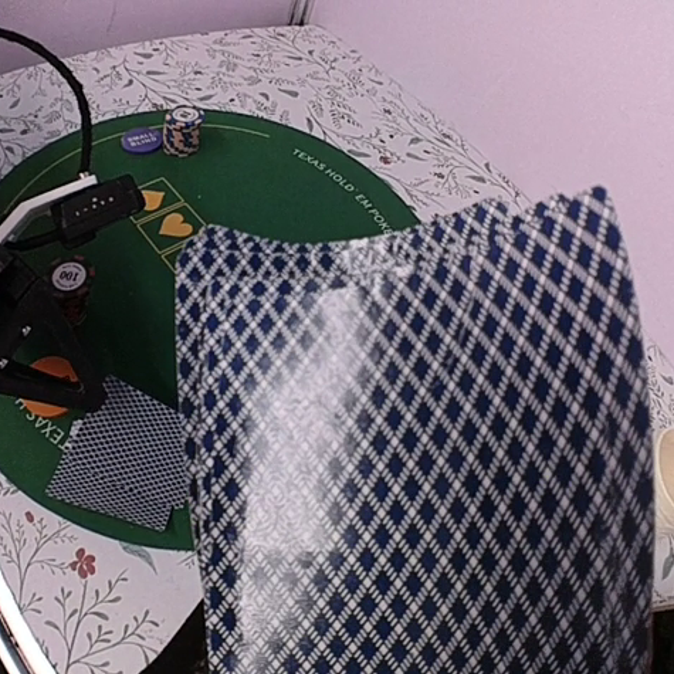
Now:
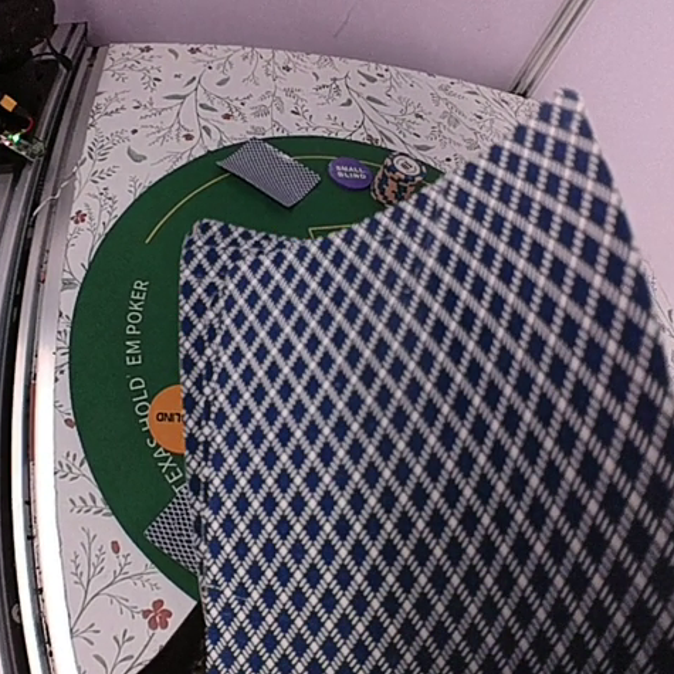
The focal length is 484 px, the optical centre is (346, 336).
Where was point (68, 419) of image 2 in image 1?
out of view
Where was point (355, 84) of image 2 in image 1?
[133, 65]
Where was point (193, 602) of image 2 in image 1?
[114, 541]
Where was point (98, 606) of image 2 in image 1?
[33, 575]
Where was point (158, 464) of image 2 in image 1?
[41, 432]
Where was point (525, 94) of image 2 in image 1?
[302, 22]
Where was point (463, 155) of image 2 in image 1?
[245, 91]
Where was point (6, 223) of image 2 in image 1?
out of view
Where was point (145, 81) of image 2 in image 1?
out of view
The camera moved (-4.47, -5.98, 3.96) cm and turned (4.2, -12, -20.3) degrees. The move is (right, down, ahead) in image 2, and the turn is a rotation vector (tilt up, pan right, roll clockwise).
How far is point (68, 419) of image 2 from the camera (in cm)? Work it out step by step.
In image 1: out of view, so can't triangulate
Depth by eye ≈ 28.1 cm
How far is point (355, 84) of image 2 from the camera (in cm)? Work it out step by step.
In image 1: (133, 65)
Lens distortion: too large to triangulate
Depth by eye ≈ 57.6 cm
